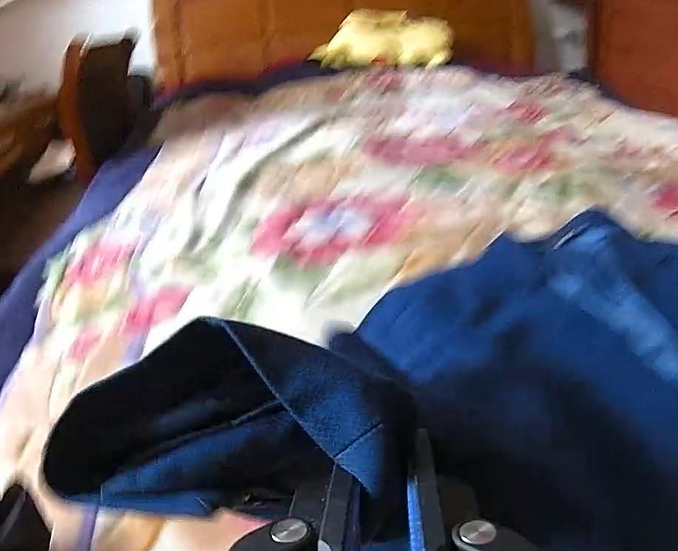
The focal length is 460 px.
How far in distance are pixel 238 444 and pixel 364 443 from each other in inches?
2.08

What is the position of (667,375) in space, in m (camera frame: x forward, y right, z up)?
(0.275, 0.248, -0.069)

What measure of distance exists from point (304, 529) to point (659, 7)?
1.564 m

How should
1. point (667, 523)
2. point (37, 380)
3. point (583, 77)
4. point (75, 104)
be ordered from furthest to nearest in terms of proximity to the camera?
point (583, 77)
point (75, 104)
point (37, 380)
point (667, 523)

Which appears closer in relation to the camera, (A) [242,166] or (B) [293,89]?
(A) [242,166]

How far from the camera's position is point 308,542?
71 millimetres

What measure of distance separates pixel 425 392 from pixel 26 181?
57.00 inches

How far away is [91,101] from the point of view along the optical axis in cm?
93.5

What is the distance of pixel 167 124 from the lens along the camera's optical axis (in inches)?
47.43

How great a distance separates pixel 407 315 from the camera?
1.143ft

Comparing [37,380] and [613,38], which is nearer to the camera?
[37,380]

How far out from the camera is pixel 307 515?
79 millimetres

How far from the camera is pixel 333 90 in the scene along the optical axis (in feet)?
4.200

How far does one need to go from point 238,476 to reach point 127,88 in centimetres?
138.0

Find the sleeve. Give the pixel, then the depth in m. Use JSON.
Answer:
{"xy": [248, 405], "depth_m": 0.134}

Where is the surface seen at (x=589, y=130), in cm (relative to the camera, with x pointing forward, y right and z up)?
(86.4, 53.6, 33.5)

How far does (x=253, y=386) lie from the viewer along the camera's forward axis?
0.435 feet

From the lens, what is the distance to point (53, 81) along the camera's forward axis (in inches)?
59.31
